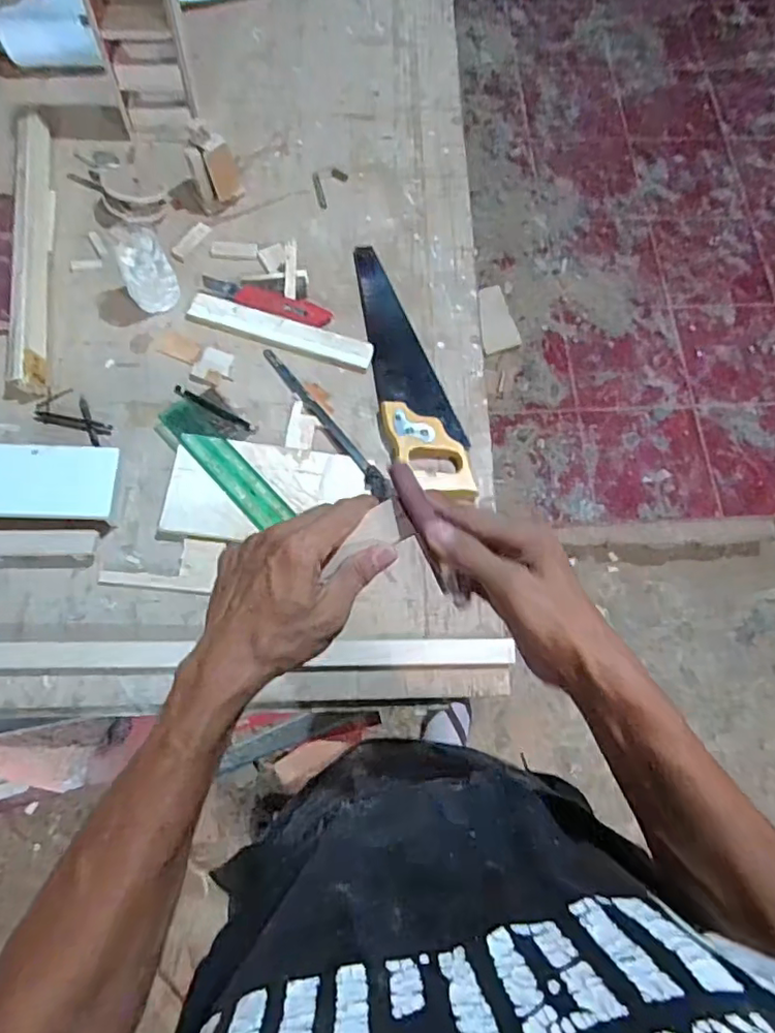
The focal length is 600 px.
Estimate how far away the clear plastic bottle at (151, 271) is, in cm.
80.5
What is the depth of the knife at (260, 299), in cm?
83.7
